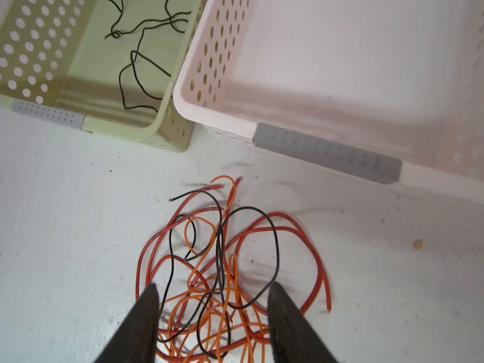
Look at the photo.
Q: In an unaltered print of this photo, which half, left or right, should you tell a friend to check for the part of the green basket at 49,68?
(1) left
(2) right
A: 1
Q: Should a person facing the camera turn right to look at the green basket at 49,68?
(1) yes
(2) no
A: 1
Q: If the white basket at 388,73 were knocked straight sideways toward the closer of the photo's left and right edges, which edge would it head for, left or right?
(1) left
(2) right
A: 2
